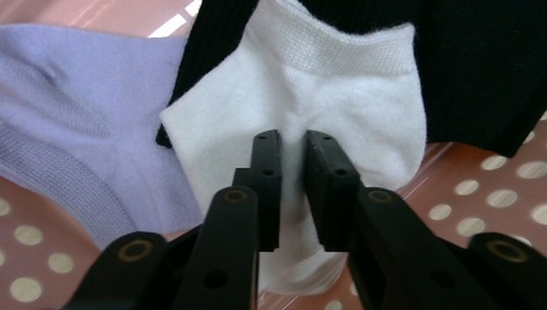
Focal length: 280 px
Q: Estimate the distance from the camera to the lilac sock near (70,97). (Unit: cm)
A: 10.9cm
